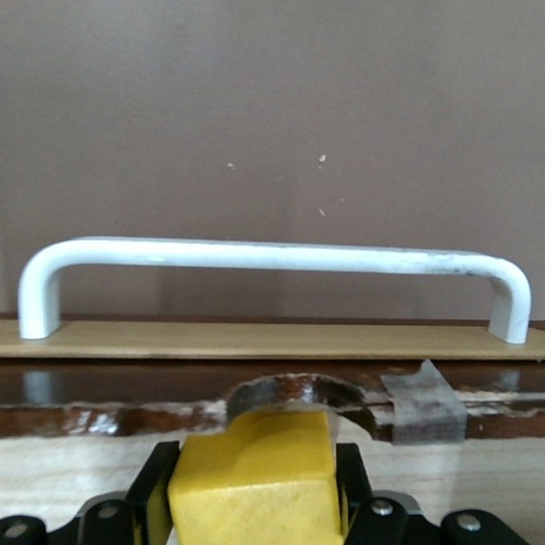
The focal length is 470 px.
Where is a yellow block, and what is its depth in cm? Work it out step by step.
Pixel: (254, 504)
Edge pixels: (169, 497), (336, 497)
Apparent size = 336 - 169 = 167 px
Physical size ≈ 4.7 cm
Depth = focal length × physical size / apparent size = 470 × 4.7 / 167 = 13.2 cm
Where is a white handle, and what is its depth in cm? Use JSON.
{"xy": [38, 288], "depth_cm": 13.5}
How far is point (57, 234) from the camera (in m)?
0.265
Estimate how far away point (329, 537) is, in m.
0.136
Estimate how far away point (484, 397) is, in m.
0.122
